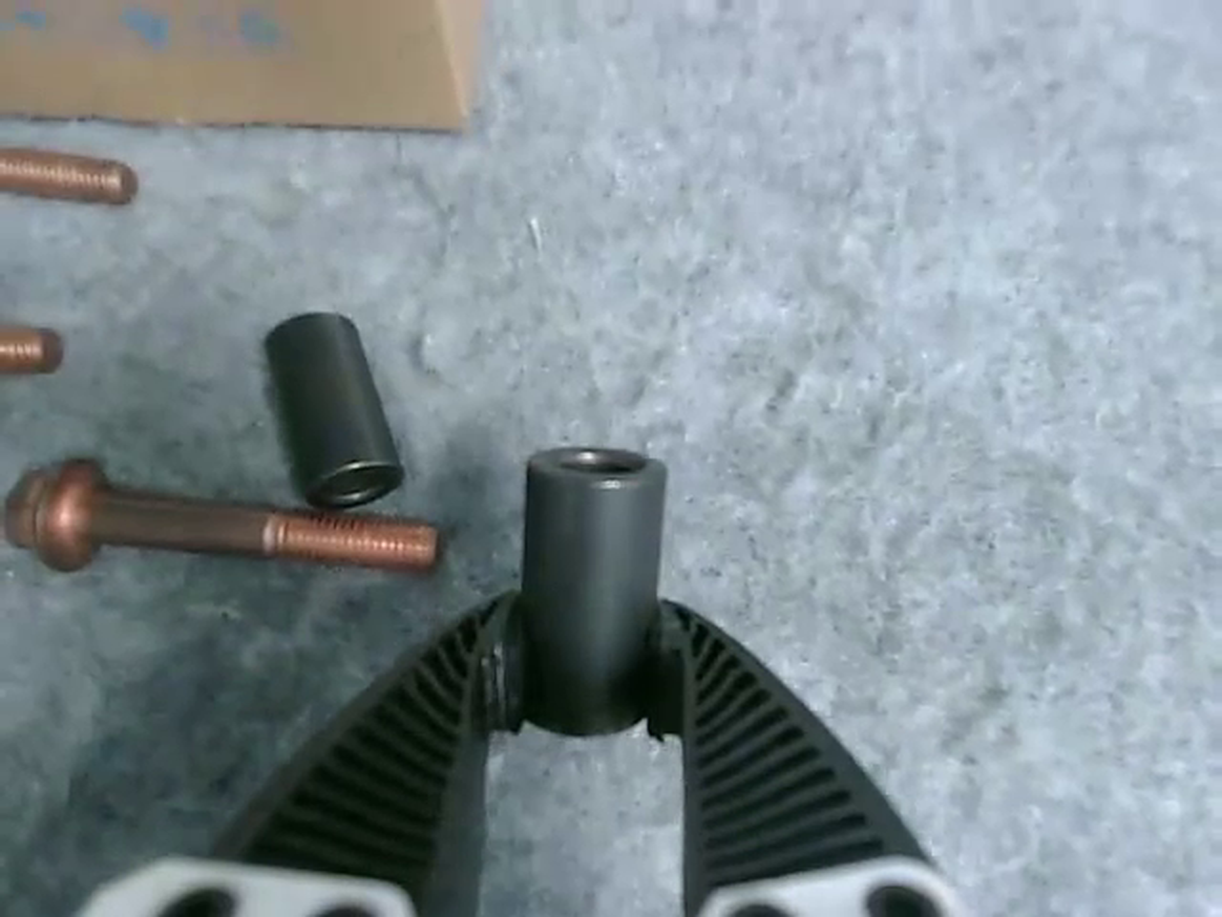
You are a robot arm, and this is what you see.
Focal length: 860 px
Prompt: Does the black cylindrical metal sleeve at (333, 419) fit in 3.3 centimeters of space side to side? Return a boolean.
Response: True

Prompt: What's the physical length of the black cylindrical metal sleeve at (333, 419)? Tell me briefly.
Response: Roughly 4 centimeters at its longest.

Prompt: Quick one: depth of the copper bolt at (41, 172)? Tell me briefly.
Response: I'd say 19 centimeters.

